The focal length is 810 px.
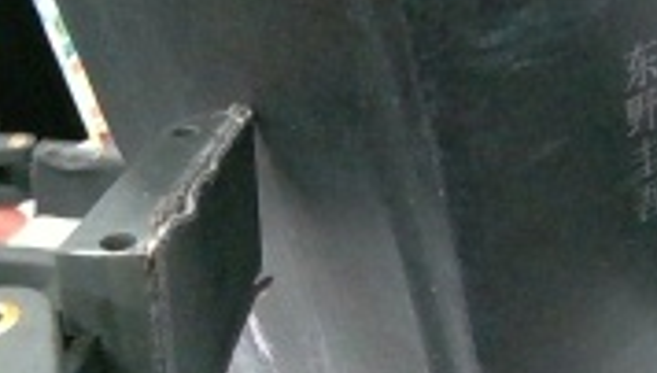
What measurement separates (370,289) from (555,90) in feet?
0.108

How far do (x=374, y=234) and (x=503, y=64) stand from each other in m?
0.025

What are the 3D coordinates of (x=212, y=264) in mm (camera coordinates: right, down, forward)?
(-11, 8, 84)

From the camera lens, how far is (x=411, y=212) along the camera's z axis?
2.96 inches

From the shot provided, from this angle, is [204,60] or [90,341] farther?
[204,60]

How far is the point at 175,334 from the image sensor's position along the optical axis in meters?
0.074

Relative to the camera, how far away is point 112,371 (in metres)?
0.074

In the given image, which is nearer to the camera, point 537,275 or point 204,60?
point 537,275

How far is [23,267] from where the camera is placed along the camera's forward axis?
187 millimetres

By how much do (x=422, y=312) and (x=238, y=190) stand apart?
25 millimetres

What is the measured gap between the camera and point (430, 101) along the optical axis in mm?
67

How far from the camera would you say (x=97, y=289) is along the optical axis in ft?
0.233

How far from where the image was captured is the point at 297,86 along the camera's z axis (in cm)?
8.4

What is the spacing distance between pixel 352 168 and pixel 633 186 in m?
0.028

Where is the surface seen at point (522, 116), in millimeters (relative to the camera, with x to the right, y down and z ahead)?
(17, -6, 69)

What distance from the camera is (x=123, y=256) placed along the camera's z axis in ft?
0.228

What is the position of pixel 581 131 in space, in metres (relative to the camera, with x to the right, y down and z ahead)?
(0.023, -0.005, 0.072)

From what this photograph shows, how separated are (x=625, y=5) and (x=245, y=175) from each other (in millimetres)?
46

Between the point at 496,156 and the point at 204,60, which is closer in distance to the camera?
the point at 496,156

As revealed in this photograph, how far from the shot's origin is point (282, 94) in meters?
0.088
